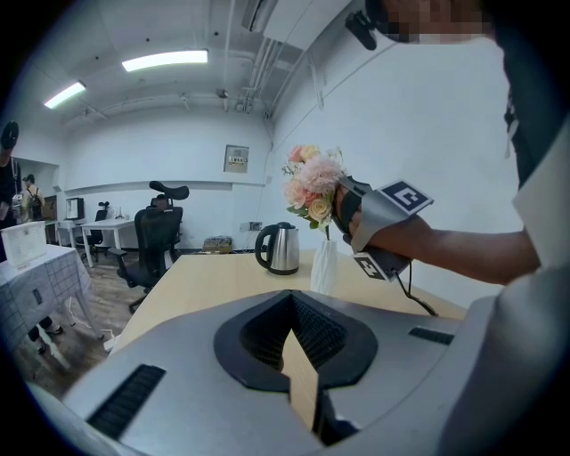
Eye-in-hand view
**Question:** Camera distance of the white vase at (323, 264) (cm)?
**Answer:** 35.2 cm

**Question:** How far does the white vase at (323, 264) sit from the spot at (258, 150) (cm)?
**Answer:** 278.1 cm

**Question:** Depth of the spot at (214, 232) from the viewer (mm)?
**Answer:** 2513 mm

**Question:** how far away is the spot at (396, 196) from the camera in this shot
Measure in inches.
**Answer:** 5.3 in

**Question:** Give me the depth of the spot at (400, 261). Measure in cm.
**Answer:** 18.7 cm

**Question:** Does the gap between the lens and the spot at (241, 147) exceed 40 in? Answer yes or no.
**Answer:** Yes

